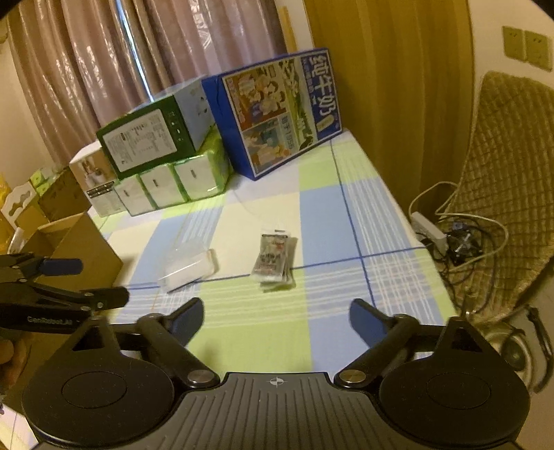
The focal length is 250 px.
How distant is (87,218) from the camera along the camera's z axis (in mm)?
351

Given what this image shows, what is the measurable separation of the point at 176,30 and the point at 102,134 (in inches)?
44.12

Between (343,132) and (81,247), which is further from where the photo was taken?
(343,132)

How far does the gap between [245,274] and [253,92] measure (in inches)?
13.09

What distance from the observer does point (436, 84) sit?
0.55 meters

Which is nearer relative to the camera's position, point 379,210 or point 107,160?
point 379,210

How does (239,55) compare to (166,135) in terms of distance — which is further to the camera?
(239,55)

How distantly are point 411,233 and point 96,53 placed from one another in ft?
6.03

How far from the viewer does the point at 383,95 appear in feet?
1.91

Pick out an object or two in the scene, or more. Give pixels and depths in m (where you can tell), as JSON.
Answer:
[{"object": "blue milk carton box", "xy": [277, 111], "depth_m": 0.479}, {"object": "open cardboard box", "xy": [74, 242], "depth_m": 0.320}, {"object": "clear plastic box", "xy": [189, 268]}]

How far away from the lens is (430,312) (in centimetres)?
24.4

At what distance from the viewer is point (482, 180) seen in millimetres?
558

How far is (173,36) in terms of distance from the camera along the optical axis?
1.02 metres

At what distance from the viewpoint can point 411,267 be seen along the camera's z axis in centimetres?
29.5

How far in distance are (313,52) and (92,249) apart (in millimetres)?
584

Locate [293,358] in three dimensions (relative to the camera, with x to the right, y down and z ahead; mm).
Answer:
(18, 124, 251)

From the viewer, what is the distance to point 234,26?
3.436 ft

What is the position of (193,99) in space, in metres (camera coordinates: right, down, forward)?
(-0.171, -0.289, 0.462)
